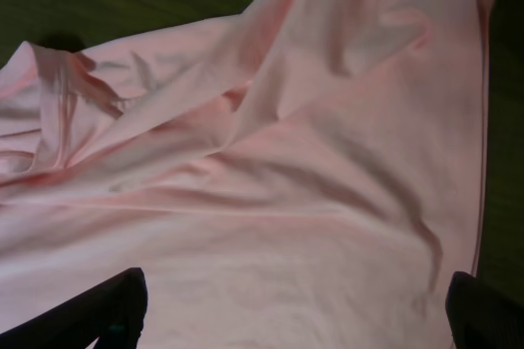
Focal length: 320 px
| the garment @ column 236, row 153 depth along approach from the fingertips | 16.2 cm. |
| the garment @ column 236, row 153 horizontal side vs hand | Left. |
